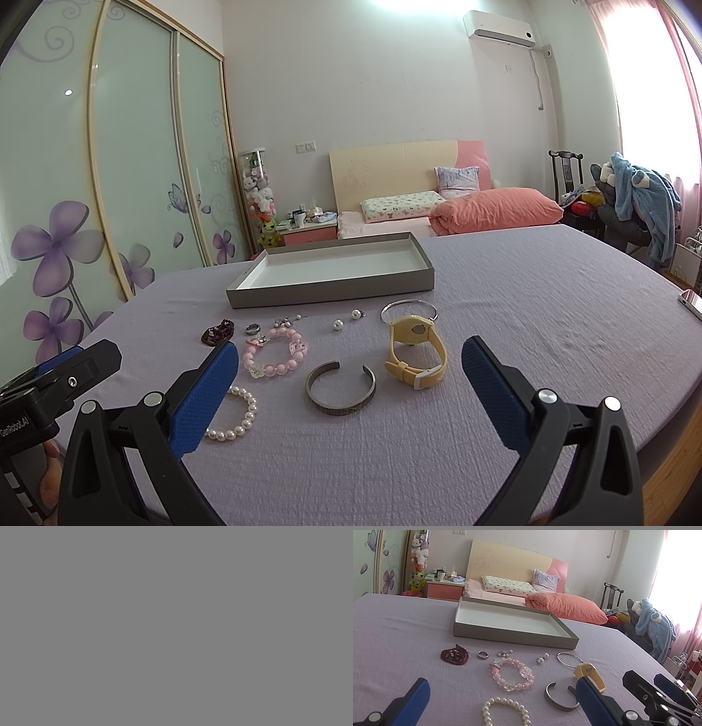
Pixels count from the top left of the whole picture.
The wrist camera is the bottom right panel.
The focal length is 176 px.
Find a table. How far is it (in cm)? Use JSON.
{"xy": [361, 662], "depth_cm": 22.8}
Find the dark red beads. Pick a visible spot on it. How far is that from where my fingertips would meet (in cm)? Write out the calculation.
Where the fingertips would meet: at (503, 676), depth ≈ 13.1 cm
Dark red beads: at (454, 655), depth ≈ 31.5 cm
Forward = object depth - fingertip depth = 31.5 - 13.1 = 18.4 cm
Right of the fingertips ≈ -9.0 cm
Down from the fingertips ≈ 1.0 cm
Straight-line distance = √(forward² + right² + down²) = √(18.4² + (-9.0)² + 1.0²) = 20.5 cm
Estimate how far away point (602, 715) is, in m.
0.073
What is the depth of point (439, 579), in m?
1.971
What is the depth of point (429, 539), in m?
1.943
